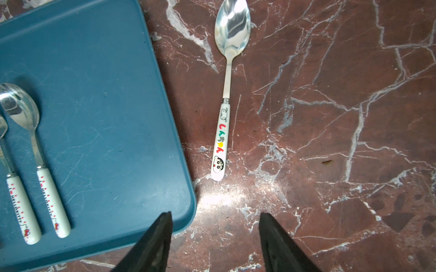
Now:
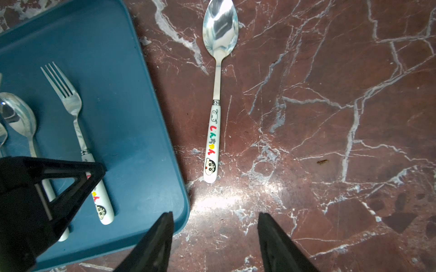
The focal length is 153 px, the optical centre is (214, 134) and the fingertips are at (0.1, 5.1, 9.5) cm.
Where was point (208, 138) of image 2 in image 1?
[216, 136]
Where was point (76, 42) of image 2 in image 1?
[84, 35]
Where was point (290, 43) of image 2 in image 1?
[300, 45]
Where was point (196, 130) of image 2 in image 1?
[204, 128]
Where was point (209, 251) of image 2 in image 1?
[213, 249]
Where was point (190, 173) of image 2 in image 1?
[197, 171]
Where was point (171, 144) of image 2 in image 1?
[180, 141]
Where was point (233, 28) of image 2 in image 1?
[246, 28]
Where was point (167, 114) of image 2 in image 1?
[175, 111]
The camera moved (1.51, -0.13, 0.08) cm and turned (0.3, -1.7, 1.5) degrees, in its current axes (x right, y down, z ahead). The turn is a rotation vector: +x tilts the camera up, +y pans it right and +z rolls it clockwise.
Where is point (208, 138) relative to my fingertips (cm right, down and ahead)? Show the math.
Same point in image 1: (216, 136)
Lens distortion: small
With the camera's turn undone = (216, 136) rotated by (-0.3, 1.7, -1.5) degrees = (221, 137)
Parallax in x = 221 - 208 = 13 px
Pixels from centre = 221 - 214 = 7 px
Depth = (focal length * move right - pixels from centre * move ahead) / parallax = (153 * 1.51 - 7 * 0.08) / 13 = (231.03 - 0.56) / 13 = 230.47 / 13 = 17.7 cm
Right of the camera = (x - centre x) * depth / focal length = (208 - 214) * 17.7 / 153 = -0.7 cm
Down from the camera = (y - centre y) * depth / focal length = (138 - 134) * 17.7 / 153 = 0.5 cm
Offset = (right, down, depth) - fingertips = (-0.7, 0.5, 17.7) - (0.1, 5.1, 9.5) = (-0.8, -4.6, 8.2) cm
Would closing now pinch that exact spot? no
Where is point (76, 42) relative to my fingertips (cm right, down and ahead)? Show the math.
Same point in image 1: (84, 35)
Lens distortion: small
With the camera's turn undone = (84, 35) rotated by (-0.3, 1.7, -1.5) degrees = (90, 42)
Parallax in x = 90 - 76 = 14 px
Pixels from centre = 90 - 214 = -124 px
Depth = (focal length * move right - pixels from centre * move ahead) / parallax = (153 * 1.51 - (-124) * 0.08) / 14 = (231.03 - (-9.92)) / 14 = 240.95 / 14 = 17.2 cm
Right of the camera ≈ -15.6 cm
Down from the camera ≈ -9.6 cm
Offset = (right, down, depth) - fingertips = (-15.6, -9.6, 17.2) - (0.1, 5.1, 9.5) = (-15.7, -14.7, 7.7) cm
Would closing now pinch that exact spot? no
